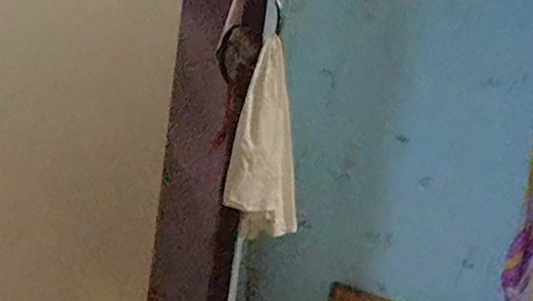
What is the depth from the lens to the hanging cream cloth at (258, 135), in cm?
93.3
